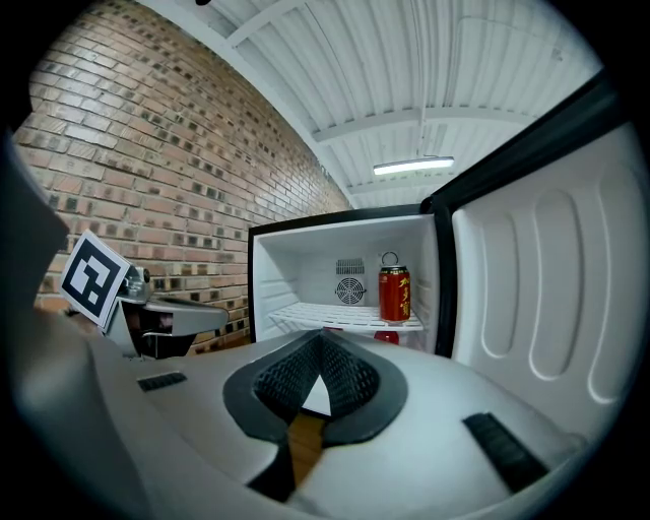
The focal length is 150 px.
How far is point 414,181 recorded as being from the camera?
2.53 metres

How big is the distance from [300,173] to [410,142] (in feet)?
5.41

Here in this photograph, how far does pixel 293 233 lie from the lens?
0.31m

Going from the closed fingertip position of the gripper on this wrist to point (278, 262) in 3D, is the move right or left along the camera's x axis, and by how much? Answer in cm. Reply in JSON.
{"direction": "left", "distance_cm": 12.3}

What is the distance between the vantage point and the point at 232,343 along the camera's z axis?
65.5 cm

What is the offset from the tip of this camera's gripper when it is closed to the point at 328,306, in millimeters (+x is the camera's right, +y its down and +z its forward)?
(18, 98, 350)

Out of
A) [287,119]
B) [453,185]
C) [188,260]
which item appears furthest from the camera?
[287,119]

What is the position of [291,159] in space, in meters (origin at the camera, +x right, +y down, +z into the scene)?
(-0.281, -0.826, 1.164)

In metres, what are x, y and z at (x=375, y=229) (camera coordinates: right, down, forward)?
(0.097, -0.054, 0.286)

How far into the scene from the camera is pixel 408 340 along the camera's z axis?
0.32 metres

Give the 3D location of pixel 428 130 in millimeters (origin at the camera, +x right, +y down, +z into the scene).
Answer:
(1277, -1569, 1361)

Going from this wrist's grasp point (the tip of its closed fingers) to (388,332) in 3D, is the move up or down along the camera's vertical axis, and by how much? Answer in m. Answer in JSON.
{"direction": "down", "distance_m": 0.127}

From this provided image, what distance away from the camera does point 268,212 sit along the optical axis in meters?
0.95

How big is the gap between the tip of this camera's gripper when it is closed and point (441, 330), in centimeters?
18.9

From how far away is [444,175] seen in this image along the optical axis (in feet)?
7.50

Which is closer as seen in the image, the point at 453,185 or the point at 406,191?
the point at 453,185

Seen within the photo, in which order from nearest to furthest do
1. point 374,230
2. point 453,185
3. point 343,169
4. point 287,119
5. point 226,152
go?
point 453,185 → point 374,230 → point 226,152 → point 287,119 → point 343,169

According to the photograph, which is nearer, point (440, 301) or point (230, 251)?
point (440, 301)

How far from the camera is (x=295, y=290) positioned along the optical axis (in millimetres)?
485

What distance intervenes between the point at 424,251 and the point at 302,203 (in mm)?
1228

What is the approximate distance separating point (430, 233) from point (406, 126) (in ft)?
6.31

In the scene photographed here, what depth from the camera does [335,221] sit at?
0.908ft

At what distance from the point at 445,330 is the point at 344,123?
2.14m

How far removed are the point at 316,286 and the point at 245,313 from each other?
528 mm

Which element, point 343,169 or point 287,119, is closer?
point 287,119

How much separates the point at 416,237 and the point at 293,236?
0.858ft

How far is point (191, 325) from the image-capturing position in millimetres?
116
